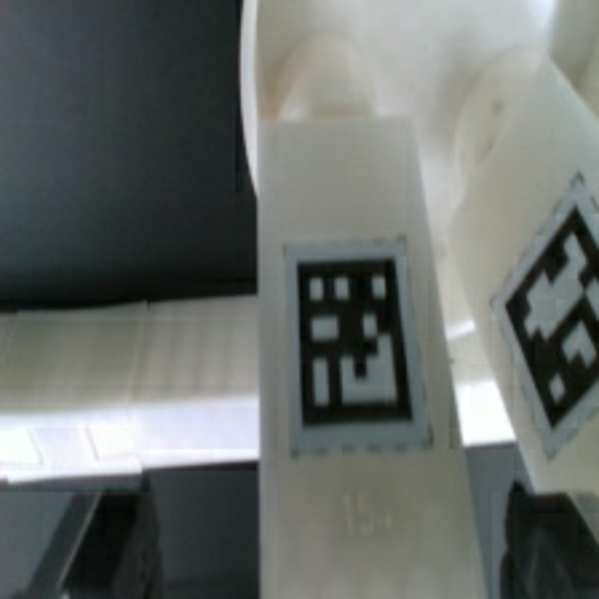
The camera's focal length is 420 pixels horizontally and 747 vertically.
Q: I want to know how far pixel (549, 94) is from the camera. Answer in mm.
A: Estimated at 102 mm.
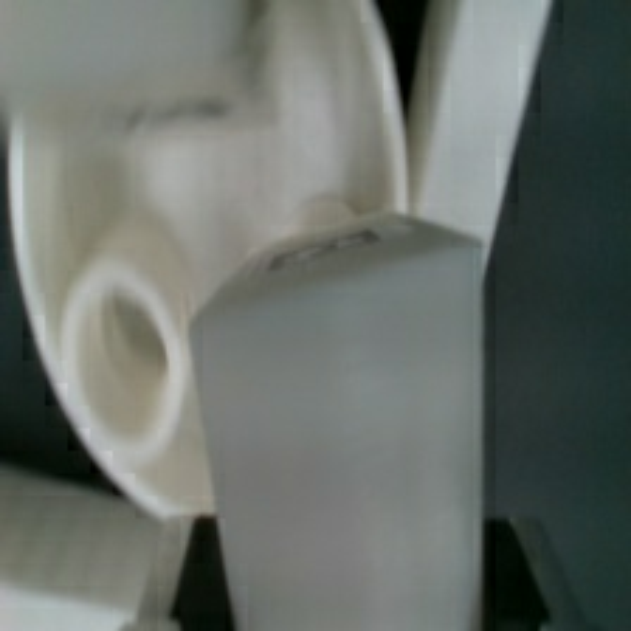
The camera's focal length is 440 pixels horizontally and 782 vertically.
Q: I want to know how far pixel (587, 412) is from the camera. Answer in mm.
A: Estimated at 168 mm.
